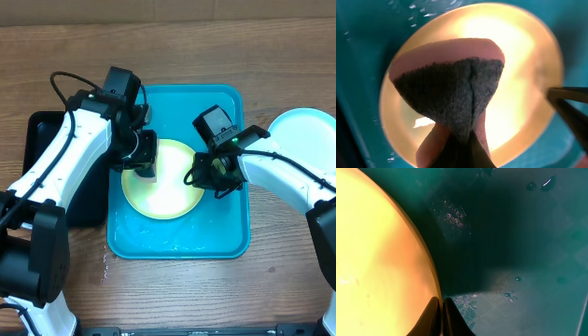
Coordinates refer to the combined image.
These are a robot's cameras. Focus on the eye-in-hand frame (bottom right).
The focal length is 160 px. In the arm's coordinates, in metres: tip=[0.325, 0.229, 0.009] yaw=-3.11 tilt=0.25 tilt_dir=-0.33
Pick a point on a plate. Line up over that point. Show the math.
Plate: pixel (350, 248)
Where the gripper would land: (445, 293)
Gap right in the image ≈ -0.071 m
Gap up in the image ≈ 0.025 m
Image right, in the arm's axes = (cos(yaw), sin(yaw)) = (cos(-3.11), sin(-3.11)) = (-1.000, -0.032)
Image up, in the arm's axes = (-sin(yaw), cos(yaw)) = (0.032, -1.000)
Move = gap right × image right + gap up × image up = -0.071 × (-1.000, -0.032) + 0.025 × (0.032, -1.000) = (0.072, -0.023) m
New position = tip + move = (0.325, 0.229) + (0.072, -0.023) = (0.397, 0.206) m
Length of the move = √(0.072² + (-0.023)²) = 0.076 m
Lined up before moving (within 0.02 m)? 0.076 ≥ 0.02, so no
